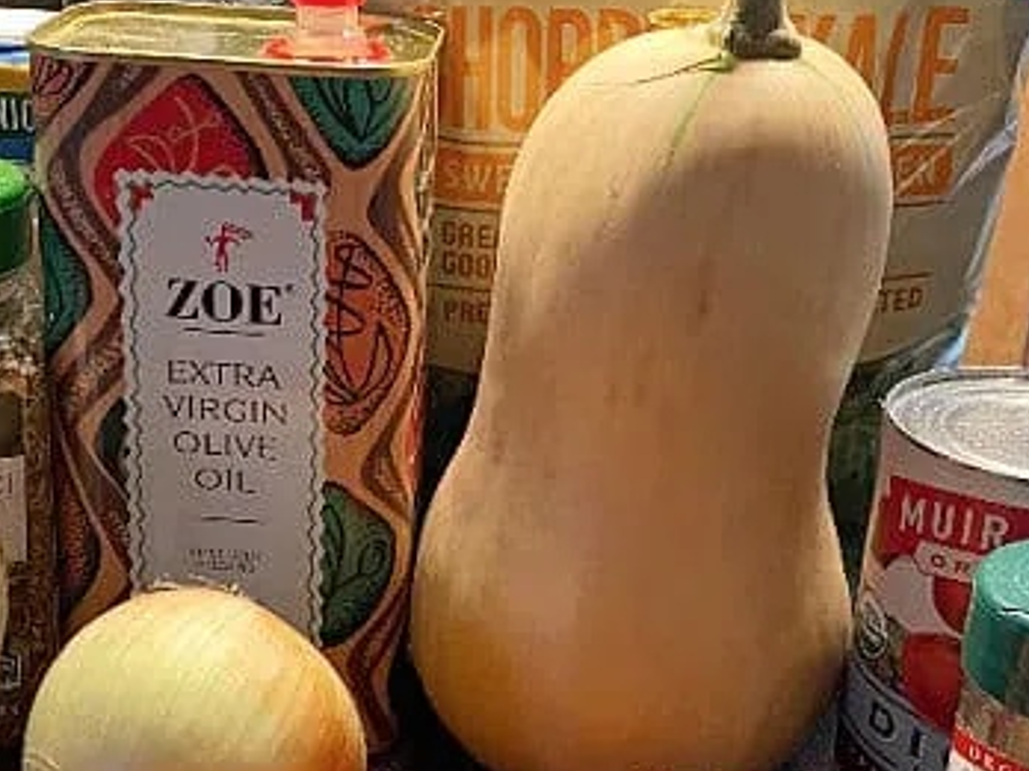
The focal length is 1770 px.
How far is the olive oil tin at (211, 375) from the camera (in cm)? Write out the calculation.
Edge pixels: (403, 22), (375, 746)
True size ≈ 25.8 cm
Size in the image = √((403 − 375)² + (746 − 22)²) = 725 px
Depth = focal length × true size ÷ size in the image = 1770 × 25.8 ÷ 725 = 63.0 cm
